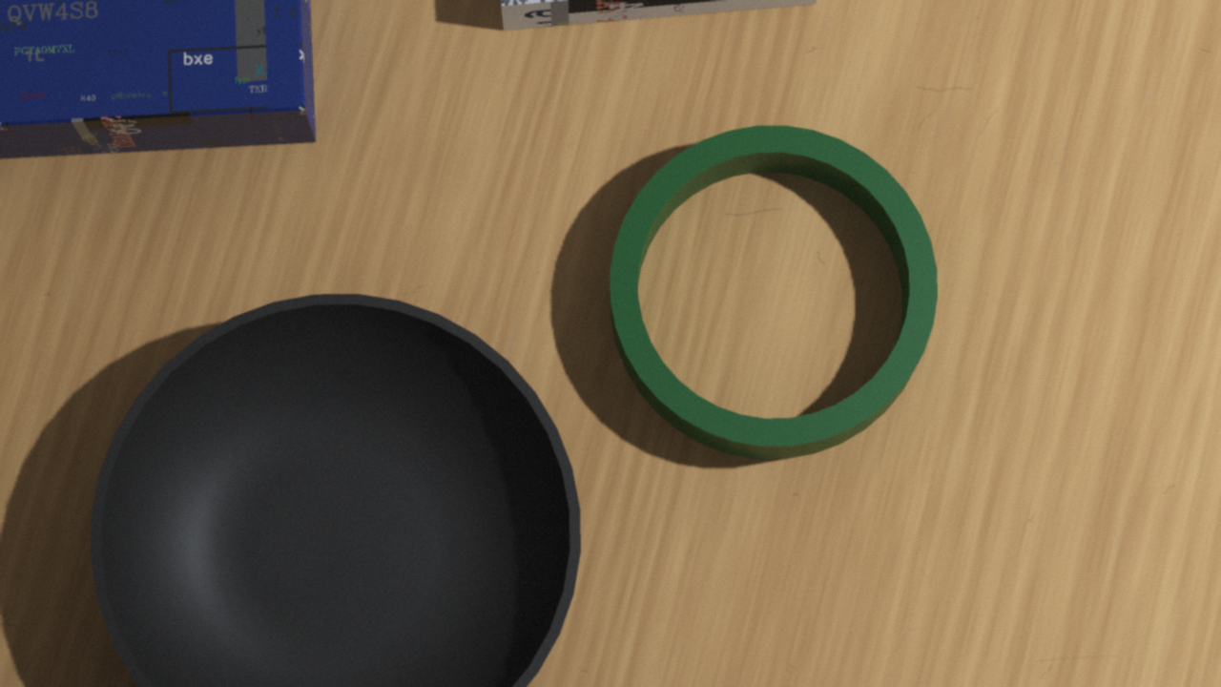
The 3D distance between the bowl at (336, 508) and pixel (308, 529) comes to 1.0 cm.
The distance of pixel (579, 338) from pixel (298, 441) is about 8.5 cm.
The distance from pixel (861, 170) to pixel (222, 457) is 19.7 cm.
